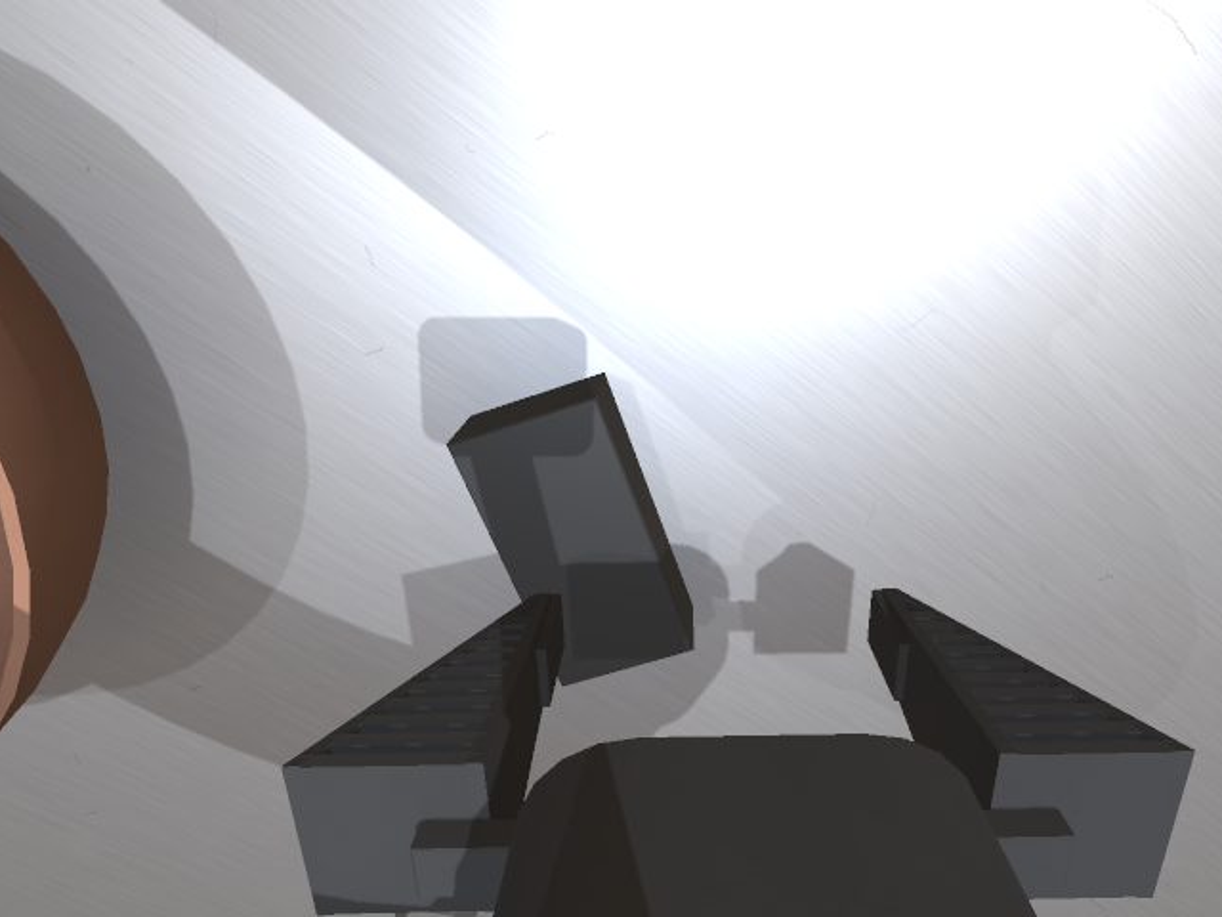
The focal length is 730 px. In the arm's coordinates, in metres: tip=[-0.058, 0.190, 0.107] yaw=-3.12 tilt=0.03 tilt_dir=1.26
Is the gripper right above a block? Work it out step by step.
Block: pixel (577, 524)
Spot straight below the gripper: (707, 515)
Offset right in the picture ≈ -0.036 m
Offset up in the picture ≈ 0.010 m
Picture right, in the arm's axes = (cos(yaw), sin(yaw)) = (cos(-3.12), sin(-3.12)) = (-1.000, -0.022)
Picture up, in the arm's axes = (-sin(yaw), cos(yaw)) = (0.022, -1.000)
Move = offset right × picture right + offset up × picture up = -0.036 × (-1.000, -0.022) + 0.010 × (0.022, -1.000) = (0.036, -0.009) m
Goal = tip + move = (-0.058, 0.190) + (0.036, -0.009) = (-0.022, 0.181) m
Distance to move = √(0.036² + (-0.009)²) = 0.037 m
Lined up (within 0.02 m)? 0.037 ≥ 0.02, so no
